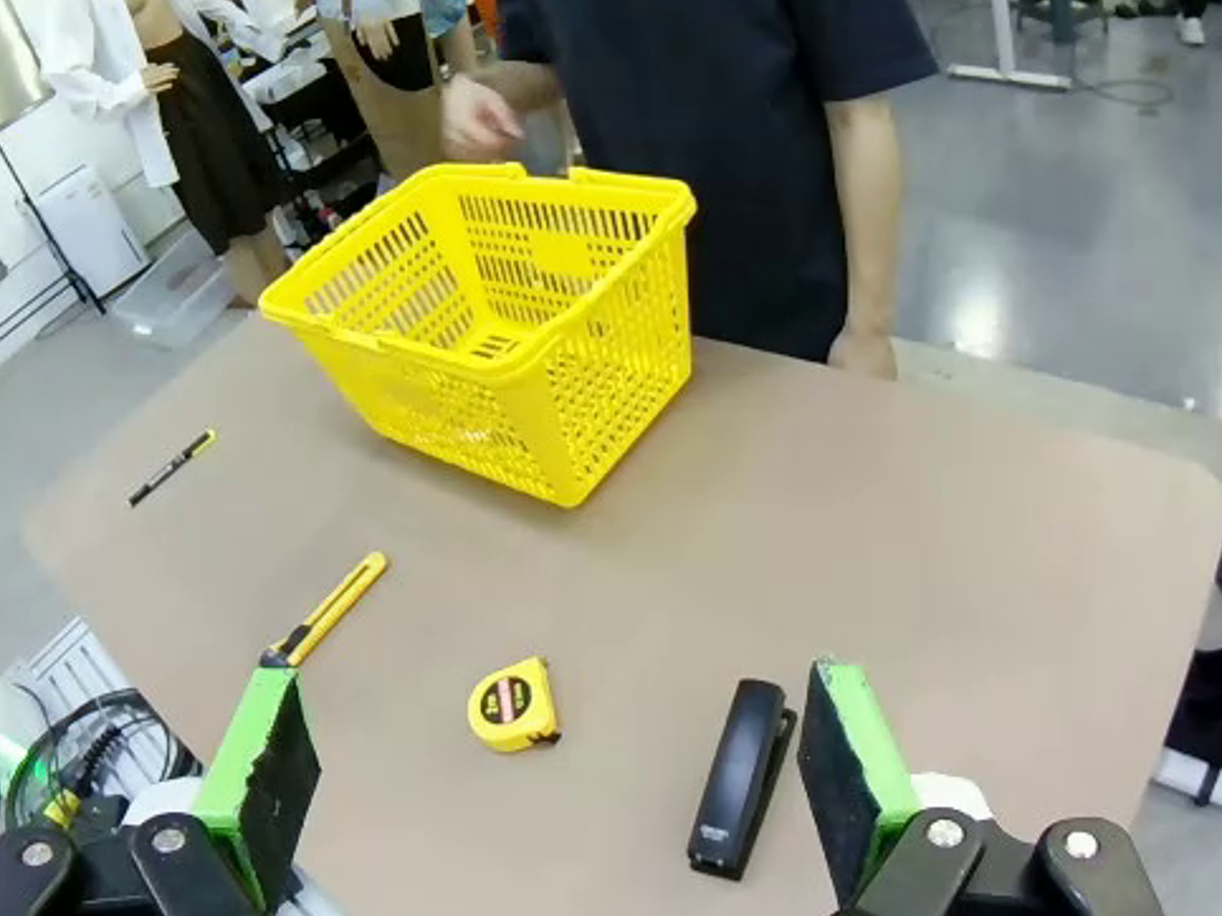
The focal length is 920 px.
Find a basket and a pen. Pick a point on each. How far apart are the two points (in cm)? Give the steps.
Basket: pixel (492, 312), depth ≈ 99.7 cm
Pen: pixel (206, 439), depth ≈ 104.3 cm
Gap across the image ≈ 37.4 cm
Depth gap = 104.3 − 99.7 = 4.6 cm
Distance = √(gap across the image² + depth gap²) = √(37.4² + 4.6²) = 37.7 cm
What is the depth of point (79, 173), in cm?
374.8
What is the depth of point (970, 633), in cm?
55.7
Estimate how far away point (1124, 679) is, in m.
0.488
